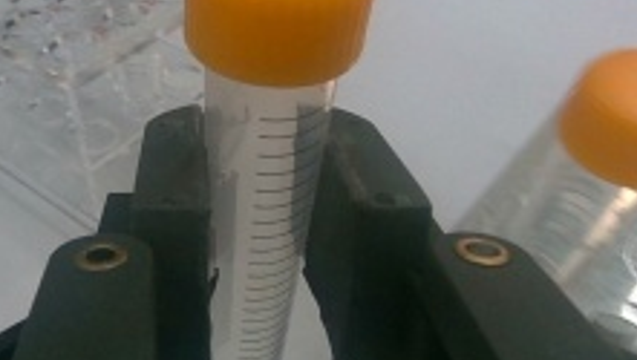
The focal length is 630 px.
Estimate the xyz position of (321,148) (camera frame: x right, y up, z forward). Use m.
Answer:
(0.000, 0.004, 0.081)

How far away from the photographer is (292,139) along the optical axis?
74 millimetres

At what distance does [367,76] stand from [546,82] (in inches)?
3.34

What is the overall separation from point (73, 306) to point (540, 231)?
0.260 feet

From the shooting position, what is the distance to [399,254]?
0.081 m

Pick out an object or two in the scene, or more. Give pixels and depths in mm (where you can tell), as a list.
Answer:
- clear rack (18, 24)
- tube (266, 182): 79 mm

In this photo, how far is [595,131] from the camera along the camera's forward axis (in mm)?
99

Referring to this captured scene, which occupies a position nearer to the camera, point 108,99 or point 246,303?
point 246,303

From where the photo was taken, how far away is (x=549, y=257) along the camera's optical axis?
0.360 ft

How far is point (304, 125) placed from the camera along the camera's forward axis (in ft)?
0.241

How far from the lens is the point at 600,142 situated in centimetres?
9.9

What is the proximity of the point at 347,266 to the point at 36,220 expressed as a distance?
185 millimetres

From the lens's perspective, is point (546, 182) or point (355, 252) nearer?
point (355, 252)

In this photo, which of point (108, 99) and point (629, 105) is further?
point (108, 99)

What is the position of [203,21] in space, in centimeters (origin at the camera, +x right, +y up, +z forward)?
(-1.2, 1.6, 6.1)

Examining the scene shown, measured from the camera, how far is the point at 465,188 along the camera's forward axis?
26.4 cm

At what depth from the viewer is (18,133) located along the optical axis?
0.260 meters

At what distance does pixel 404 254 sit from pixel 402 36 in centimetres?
27.9
